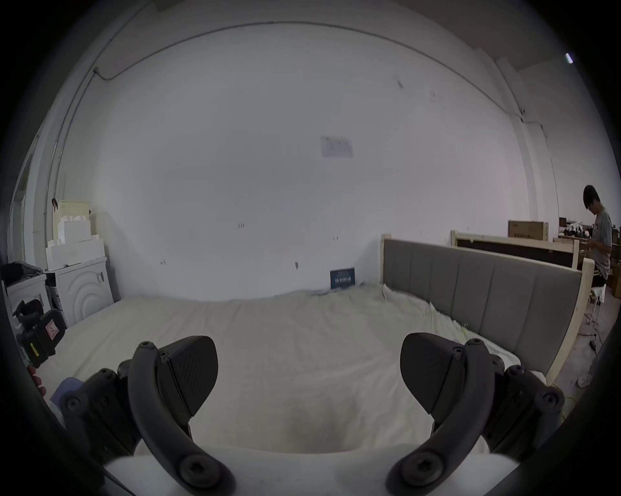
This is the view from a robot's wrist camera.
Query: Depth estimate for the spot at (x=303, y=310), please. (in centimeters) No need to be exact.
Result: Approximately 89 cm.
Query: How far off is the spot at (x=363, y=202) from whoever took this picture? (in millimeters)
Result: That's 1214 mm.
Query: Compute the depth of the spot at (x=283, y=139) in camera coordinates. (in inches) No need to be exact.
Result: The spot at (x=283, y=139) sits about 43 in away.
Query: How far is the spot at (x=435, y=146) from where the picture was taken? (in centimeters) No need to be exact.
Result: Somewhere near 126 cm.
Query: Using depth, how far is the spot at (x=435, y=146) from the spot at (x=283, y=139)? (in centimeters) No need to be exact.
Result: 135 cm or so.
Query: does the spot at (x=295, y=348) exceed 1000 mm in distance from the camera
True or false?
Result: false
